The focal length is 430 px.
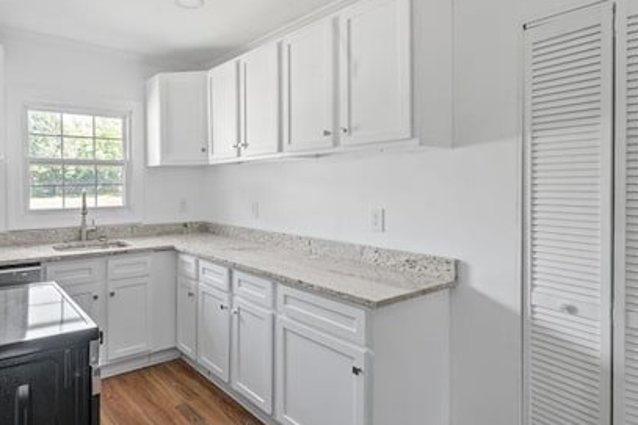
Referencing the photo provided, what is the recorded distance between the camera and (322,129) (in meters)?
2.34

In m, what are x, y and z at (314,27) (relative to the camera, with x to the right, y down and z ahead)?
(-0.04, -1.00, 2.32)

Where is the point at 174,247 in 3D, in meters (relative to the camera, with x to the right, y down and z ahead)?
(-1.07, 0.25, 3.08)

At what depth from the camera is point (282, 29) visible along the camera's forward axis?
298 centimetres

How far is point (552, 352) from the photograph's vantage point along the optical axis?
1.96 m

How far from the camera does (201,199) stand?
3926mm

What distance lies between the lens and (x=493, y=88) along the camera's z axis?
2064mm

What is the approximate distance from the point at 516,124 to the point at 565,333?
860mm

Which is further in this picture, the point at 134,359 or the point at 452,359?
the point at 134,359

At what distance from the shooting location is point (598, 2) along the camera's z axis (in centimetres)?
177

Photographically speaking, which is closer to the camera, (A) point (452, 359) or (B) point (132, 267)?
(A) point (452, 359)

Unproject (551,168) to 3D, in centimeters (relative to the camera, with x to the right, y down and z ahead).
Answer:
(90, -18, 191)

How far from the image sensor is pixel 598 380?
6.06ft

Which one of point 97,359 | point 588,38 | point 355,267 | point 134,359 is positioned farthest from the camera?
point 134,359

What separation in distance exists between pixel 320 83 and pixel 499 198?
1.03m

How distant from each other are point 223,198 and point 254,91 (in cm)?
125

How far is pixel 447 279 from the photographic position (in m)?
2.23

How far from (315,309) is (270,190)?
1378mm

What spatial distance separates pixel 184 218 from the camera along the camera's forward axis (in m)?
3.82

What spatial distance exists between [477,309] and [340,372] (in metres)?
0.70

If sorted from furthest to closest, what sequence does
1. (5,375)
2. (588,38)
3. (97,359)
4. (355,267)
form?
(355,267), (588,38), (97,359), (5,375)

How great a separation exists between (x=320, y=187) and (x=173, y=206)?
158cm

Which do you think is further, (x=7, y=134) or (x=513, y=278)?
(x=7, y=134)
